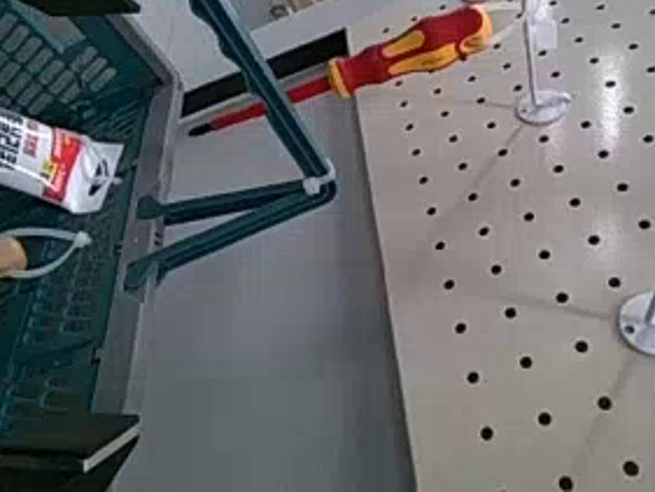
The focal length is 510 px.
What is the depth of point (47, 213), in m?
0.316
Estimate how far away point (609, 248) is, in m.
0.281
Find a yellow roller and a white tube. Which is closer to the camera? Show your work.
Yellow roller: pixel (5, 257), depth ≈ 25.3 cm
White tube: pixel (36, 148), depth ≈ 29.5 cm
Comparison: 25.3 < 29.5
Closer to the camera: yellow roller
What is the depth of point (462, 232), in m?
0.319
